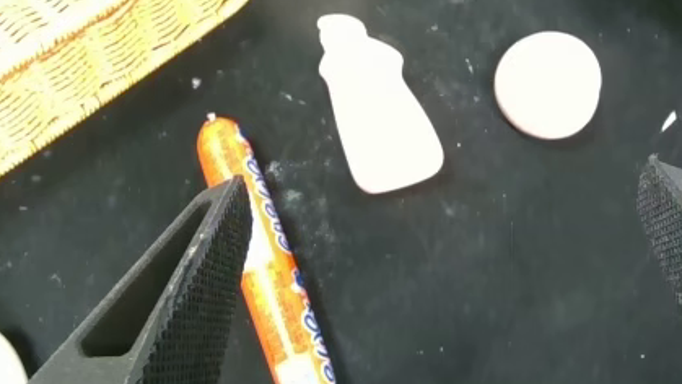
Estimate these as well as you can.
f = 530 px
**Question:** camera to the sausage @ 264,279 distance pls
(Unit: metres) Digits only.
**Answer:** 0.267

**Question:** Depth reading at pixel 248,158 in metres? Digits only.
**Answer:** 0.294

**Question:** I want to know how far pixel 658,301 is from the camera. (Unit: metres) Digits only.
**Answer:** 0.297

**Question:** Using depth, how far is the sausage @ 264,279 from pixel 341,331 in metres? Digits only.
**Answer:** 0.052

